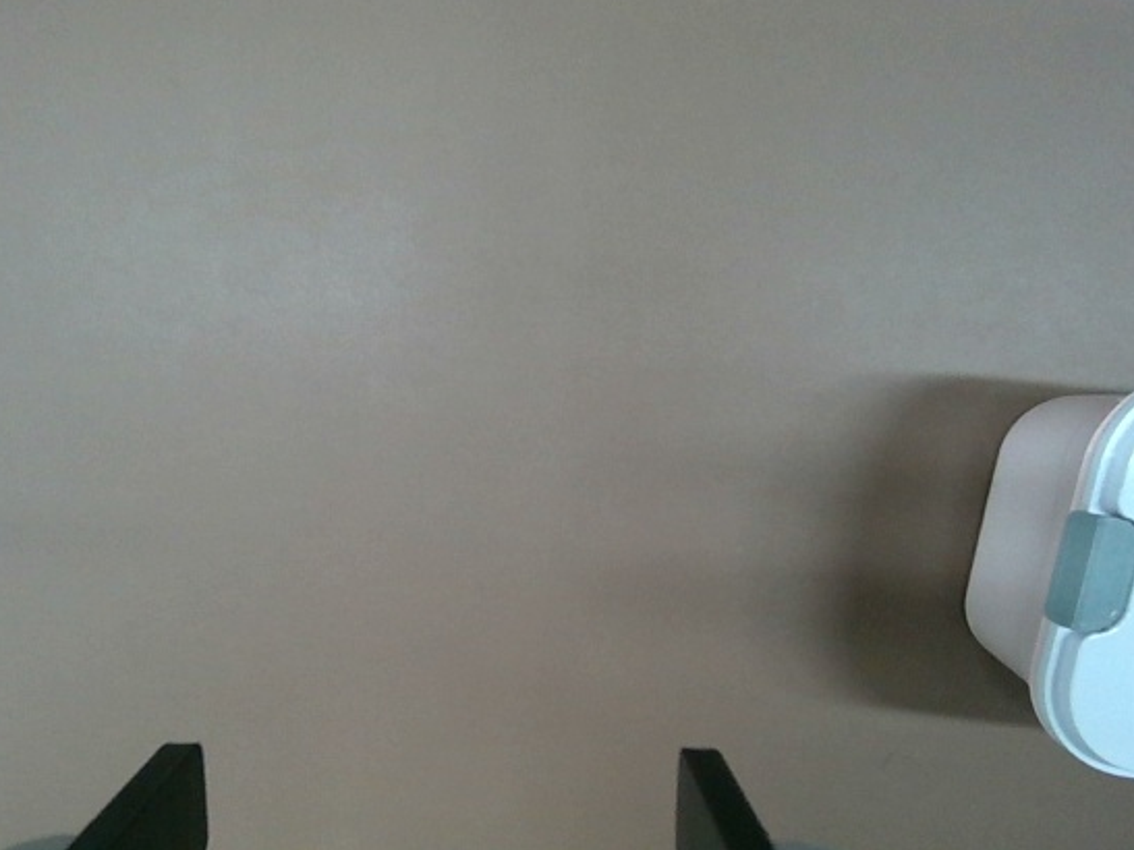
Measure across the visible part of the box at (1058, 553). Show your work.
Actual size ≈ 21.7 cm
Edge pixels: (1058, 399), (1058, 741)
Size in the image = 741 - 399 = 342 px
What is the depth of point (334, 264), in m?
0.58
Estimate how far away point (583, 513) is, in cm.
59.8
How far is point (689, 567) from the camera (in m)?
0.60
